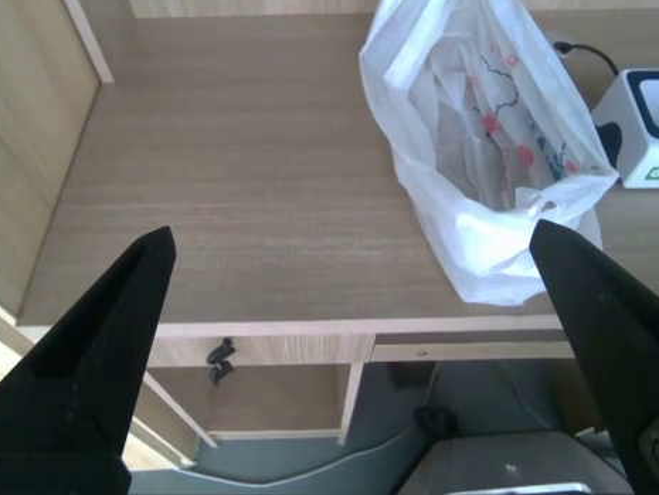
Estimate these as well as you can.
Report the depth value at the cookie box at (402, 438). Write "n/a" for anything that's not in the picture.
n/a

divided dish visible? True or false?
false

